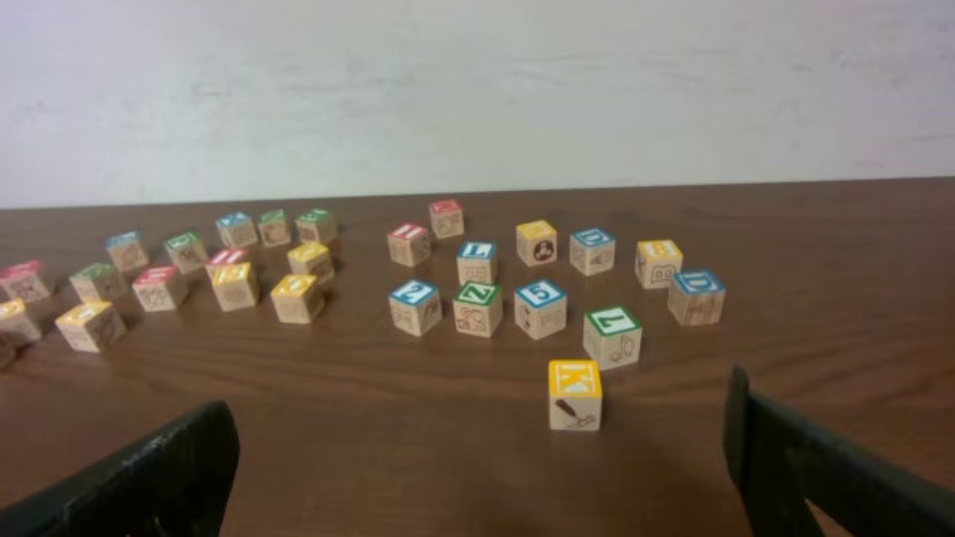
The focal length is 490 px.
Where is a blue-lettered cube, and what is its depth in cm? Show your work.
Pixel: (697, 291)
Endpoints: (696, 270), (696, 324)
Span in pixels = 324 - 270 = 54 px
Actual span ≈ 4.1 cm
Distance from the camera = focal length * actual span / span in pixels = 490 * 4.1 / 54 = 37.2 cm
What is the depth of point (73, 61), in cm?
58.7
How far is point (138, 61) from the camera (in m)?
0.58
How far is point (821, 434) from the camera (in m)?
0.07
